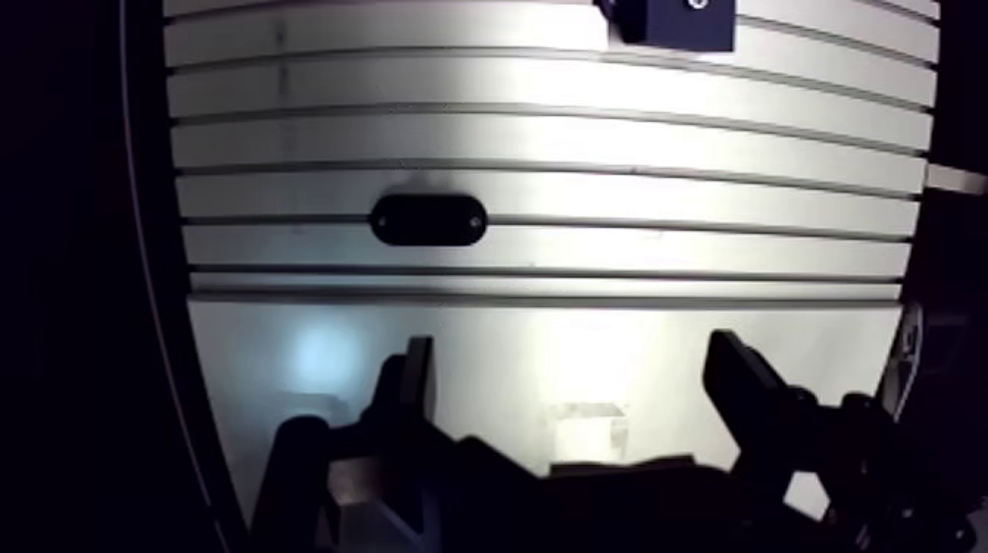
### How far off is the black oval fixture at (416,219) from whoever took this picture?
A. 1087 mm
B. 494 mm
B

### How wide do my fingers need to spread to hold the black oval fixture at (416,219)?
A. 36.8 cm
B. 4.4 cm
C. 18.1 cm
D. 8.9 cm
B

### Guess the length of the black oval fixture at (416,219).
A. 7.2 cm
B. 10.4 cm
B

